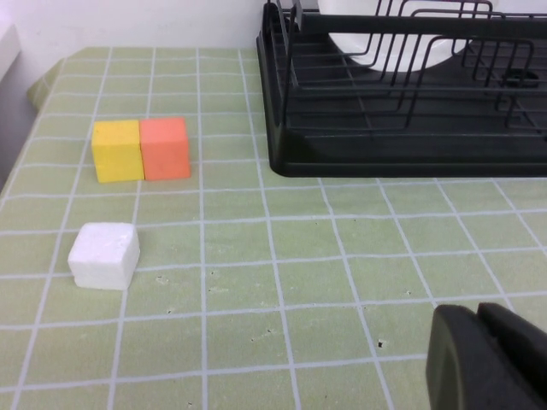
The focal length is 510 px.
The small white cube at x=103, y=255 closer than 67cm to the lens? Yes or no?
yes

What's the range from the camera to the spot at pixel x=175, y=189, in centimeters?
approximately 42cm

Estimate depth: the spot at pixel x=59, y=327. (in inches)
approximately 12in

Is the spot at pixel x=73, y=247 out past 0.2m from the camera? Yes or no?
yes

